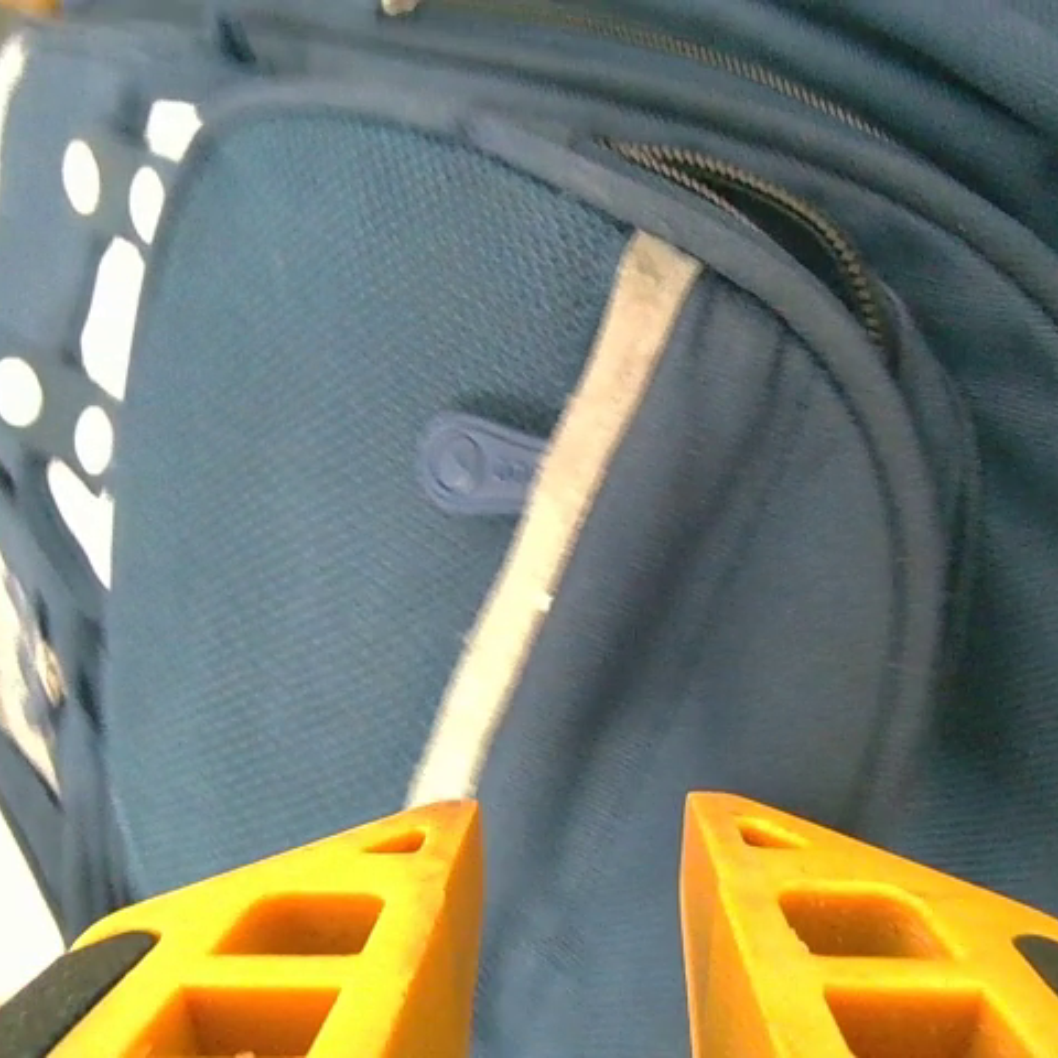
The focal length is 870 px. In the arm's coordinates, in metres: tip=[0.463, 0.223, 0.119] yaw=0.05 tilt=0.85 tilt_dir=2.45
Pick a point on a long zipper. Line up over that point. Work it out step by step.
Long zipper: pixel (732, 188)
Spot straight below the gripper: (694, 799)
Gap right in the picture: about 0.009 m
Gap up in the picture: about 0.075 m
Picture right, in the arm's axes = (cos(yaw), sin(yaw)) = (cos(0.05), sin(0.05)) = (0.999, 0.050)
Picture up, in the arm's axes = (-sin(yaw), cos(yaw)) = (-0.050, 0.999)
Move = gap right * picture right + gap up * picture up = 0.009 * (0.999, 0.050) + 0.075 * (-0.050, 0.999) = (0.005, 0.075) m
Goal = tip + move = (0.463, 0.223) + (0.005, 0.075) = (0.468, 0.298) m
Distance to move = sqrt(0.005^2 + 0.075^2) = 0.075 m
Lined up already (within 0.02 m)? 0.075 >= 0.02, so no
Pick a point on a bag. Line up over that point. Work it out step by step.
Bag: pixel (865, 583)
Spot straight below the gripper: (694, 799)
Gap right in the picture: about 0.021 m
Gap up in the picture: about 0.027 m
Picture right, in the arm's axes = (cos(yaw), sin(yaw)) = (cos(0.05), sin(0.05)) = (0.999, 0.050)
Picture up, in the arm's axes = (-sin(yaw), cos(yaw)) = (-0.050, 0.999)
Move = gap right * picture right + gap up * picture up = 0.021 * (0.999, 0.050) + 0.027 * (-0.050, 0.999) = (0.020, 0.028) m
Goal = tip + move = (0.463, 0.223) + (0.020, 0.028) = (0.483, 0.251) m
Distance to move = sqrt(0.020^2 + 0.028^2) = 0.034 m
Lined up already (within 0.02 m)? 0.034 >= 0.02, so no
